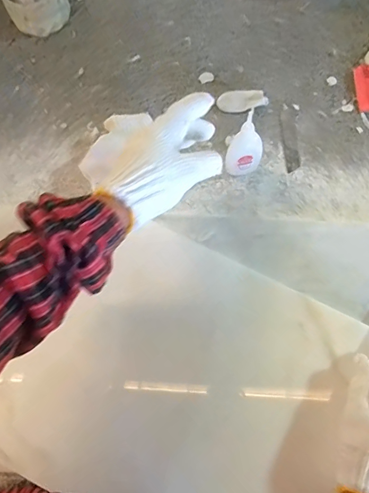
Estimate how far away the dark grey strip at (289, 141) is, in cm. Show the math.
Opposite edges: (286, 108), (292, 172)
Actual span ≈ 8.5 cm
Span in pixels = √((292 − 286)² + (172 − 108)²) = 64 px
Focal length ≈ 380 px
Distance = focal length × actual span / span in pixels = 380 × 8.5 / 64 = 50.5 cm
